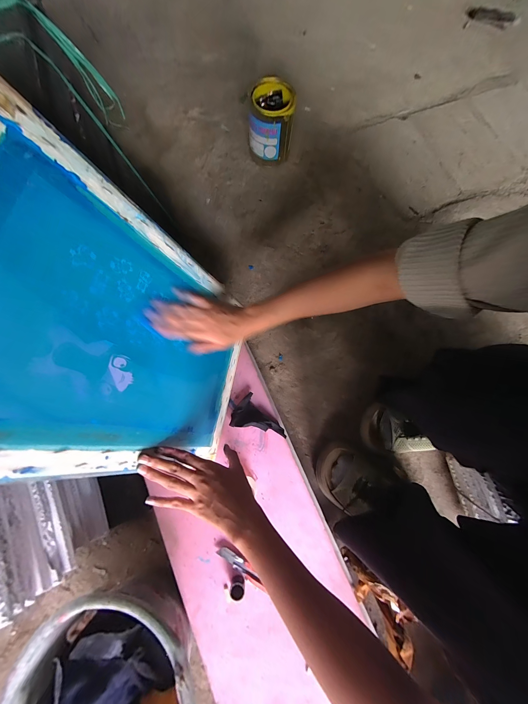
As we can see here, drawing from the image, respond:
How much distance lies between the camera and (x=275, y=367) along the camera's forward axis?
0.545 metres

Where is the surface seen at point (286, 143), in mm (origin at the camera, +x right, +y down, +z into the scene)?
(58, -534, 623)

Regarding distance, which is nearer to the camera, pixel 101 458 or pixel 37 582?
pixel 101 458

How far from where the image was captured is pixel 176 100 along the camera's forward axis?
0.699m

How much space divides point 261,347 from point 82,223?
14.95 inches

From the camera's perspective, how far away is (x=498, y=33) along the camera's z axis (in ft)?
2.916

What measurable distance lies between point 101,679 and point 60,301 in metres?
0.493

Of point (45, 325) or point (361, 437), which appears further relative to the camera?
point (361, 437)

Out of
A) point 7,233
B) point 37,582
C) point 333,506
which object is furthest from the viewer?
point 333,506

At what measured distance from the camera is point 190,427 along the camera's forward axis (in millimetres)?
385

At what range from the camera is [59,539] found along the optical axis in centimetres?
34.1

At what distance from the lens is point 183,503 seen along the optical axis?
0.323 m

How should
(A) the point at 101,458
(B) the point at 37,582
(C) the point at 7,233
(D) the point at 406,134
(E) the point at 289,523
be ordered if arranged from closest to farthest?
(C) the point at 7,233 < (A) the point at 101,458 < (B) the point at 37,582 < (E) the point at 289,523 < (D) the point at 406,134

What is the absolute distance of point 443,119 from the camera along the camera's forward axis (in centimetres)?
74.6

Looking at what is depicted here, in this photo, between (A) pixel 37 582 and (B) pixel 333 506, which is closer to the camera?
(A) pixel 37 582

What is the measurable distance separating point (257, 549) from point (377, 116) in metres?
1.102

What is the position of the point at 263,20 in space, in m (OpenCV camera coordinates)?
(-0.003, -1.045, 0.769)

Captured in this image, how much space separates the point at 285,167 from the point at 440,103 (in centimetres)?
59.3

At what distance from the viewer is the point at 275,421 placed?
0.464 meters

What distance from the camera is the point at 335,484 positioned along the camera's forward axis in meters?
0.465

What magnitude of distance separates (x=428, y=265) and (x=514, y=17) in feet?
4.971

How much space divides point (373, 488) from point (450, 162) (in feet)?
3.031

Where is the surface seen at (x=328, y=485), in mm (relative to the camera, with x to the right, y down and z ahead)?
(125, 258, 472)
